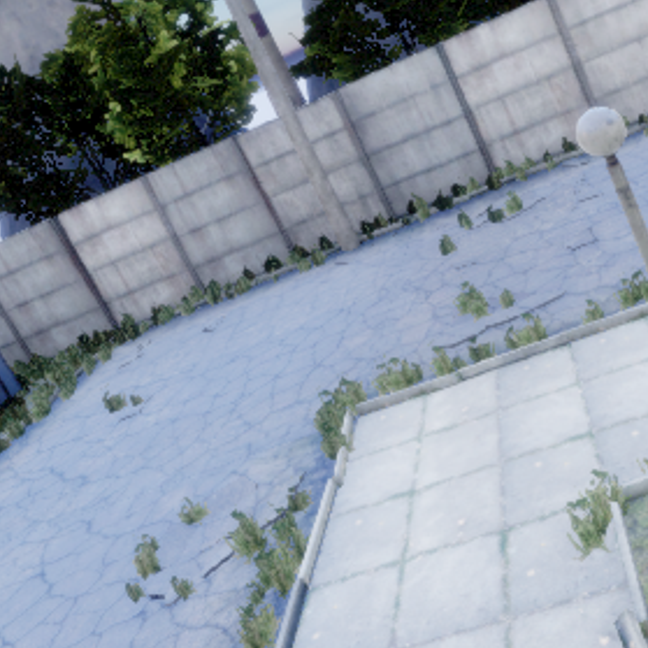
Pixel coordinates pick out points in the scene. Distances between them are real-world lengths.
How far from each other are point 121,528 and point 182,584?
257 centimetres

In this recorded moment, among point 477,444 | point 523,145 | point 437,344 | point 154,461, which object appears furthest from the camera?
point 523,145

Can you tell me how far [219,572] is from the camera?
8.85 m

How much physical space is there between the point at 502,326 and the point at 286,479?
3643 mm

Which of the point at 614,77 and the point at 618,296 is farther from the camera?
the point at 614,77

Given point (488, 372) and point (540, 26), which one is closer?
point (488, 372)

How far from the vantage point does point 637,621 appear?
5.56 meters

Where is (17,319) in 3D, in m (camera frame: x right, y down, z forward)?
(-8.71, -0.38, 22.88)

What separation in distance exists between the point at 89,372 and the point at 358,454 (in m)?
11.6

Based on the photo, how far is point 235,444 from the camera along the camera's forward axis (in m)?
11.6

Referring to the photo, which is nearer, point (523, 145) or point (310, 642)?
point (310, 642)

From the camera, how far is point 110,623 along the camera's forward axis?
29.7 feet

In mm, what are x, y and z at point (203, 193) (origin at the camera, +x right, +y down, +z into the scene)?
(-3182, -3617, 20134)

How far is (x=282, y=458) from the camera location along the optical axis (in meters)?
10.5

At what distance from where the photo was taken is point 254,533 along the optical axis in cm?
875

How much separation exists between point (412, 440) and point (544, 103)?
1138cm

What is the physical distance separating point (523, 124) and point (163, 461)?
11.4m

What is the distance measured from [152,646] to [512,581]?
12.5 feet

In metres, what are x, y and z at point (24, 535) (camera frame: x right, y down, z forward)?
(-4.36, 2.96, 12.41)

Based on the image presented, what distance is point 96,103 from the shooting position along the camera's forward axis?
77.5 feet

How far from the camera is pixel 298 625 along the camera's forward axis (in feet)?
24.3

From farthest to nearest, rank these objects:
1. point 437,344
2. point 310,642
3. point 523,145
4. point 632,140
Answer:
point 523,145, point 632,140, point 437,344, point 310,642

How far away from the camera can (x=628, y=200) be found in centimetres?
458
